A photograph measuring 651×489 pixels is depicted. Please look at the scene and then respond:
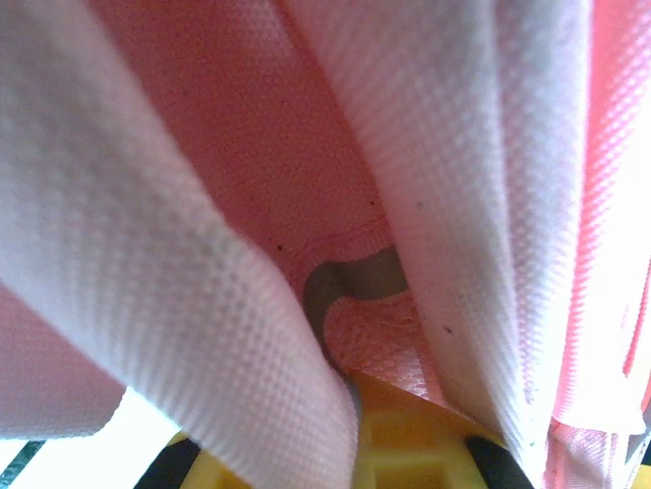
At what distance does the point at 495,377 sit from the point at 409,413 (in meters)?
0.02

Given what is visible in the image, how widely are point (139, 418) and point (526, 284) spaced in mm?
106

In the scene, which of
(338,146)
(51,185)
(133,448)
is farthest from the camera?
(133,448)

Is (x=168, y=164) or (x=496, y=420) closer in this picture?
(x=168, y=164)

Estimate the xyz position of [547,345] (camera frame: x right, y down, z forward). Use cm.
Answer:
(3.8, 1.7, 6.8)

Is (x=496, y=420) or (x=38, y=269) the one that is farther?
(x=496, y=420)

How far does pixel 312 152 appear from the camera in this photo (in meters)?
0.07

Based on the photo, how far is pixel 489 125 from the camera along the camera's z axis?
1.91 inches

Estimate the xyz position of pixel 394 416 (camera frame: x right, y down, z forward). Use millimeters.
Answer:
(12, 30, 71)

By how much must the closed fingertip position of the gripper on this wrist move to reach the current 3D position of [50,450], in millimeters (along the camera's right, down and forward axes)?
(-67, 14, 2)

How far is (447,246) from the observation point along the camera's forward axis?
57mm

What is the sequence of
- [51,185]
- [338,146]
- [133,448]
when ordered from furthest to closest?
[133,448]
[338,146]
[51,185]

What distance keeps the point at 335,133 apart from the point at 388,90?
0.64 inches

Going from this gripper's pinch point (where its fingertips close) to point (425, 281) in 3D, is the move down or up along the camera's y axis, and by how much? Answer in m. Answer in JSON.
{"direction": "up", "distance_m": 0.029}

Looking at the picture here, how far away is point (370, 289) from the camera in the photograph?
7.6cm

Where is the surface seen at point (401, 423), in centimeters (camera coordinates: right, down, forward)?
(1.3, 3.1, 6.9)

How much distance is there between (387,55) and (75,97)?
0.03 metres

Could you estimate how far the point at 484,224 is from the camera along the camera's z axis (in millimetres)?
54

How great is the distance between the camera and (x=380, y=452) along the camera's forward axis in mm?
60

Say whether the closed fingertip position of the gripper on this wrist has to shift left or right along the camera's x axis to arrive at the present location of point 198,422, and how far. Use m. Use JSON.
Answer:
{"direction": "left", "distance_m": 0.018}

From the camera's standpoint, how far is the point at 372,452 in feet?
0.20

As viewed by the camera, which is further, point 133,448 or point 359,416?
point 133,448

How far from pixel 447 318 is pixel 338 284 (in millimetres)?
22

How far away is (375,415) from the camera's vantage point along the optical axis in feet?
0.23

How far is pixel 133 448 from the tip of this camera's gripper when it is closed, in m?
0.06

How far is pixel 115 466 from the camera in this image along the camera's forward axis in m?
0.11

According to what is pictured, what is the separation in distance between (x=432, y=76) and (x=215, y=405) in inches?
1.90
